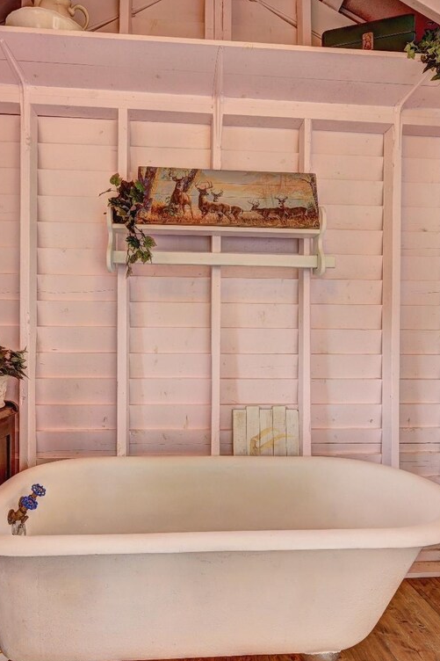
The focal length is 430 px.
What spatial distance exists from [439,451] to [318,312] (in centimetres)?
93

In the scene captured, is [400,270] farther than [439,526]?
Yes

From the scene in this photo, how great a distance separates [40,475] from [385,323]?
1646 mm

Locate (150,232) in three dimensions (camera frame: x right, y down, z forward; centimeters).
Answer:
(-31, -43, 193)

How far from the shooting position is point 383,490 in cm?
160

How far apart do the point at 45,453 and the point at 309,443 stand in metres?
1.22

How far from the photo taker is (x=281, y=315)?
209 cm

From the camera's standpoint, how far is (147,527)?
169cm

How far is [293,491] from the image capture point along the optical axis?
1.74m

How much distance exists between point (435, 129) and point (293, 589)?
2.12 meters

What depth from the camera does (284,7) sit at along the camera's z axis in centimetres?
215

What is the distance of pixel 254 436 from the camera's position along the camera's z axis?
1.96 m

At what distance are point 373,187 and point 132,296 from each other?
1.30 m

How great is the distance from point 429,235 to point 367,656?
185 centimetres

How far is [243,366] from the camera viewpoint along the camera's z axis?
6.76ft

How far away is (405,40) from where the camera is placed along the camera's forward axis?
1828 mm

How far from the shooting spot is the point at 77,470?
1.65 metres

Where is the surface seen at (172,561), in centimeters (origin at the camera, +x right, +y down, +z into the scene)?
(-12, 60, 107)

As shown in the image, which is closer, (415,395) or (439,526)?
(439,526)

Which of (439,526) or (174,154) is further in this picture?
(174,154)

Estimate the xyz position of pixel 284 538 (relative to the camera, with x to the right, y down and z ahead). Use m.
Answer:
(0.16, 0.53, 1.05)
